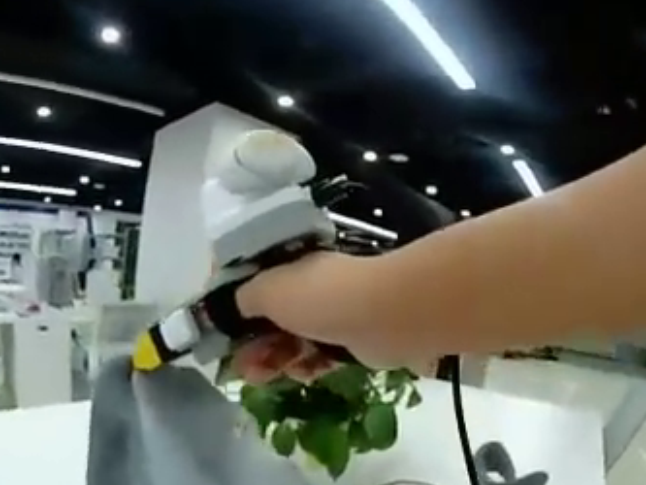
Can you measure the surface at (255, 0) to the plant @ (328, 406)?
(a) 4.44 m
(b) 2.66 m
b
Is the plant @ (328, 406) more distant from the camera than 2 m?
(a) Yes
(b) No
b
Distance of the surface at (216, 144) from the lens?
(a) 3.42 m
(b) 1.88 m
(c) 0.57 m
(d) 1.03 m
a
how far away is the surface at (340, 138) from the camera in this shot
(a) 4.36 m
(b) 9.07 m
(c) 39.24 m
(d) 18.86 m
a
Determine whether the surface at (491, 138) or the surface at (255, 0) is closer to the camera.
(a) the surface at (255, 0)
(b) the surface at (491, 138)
a
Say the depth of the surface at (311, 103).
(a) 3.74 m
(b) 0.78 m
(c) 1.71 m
a
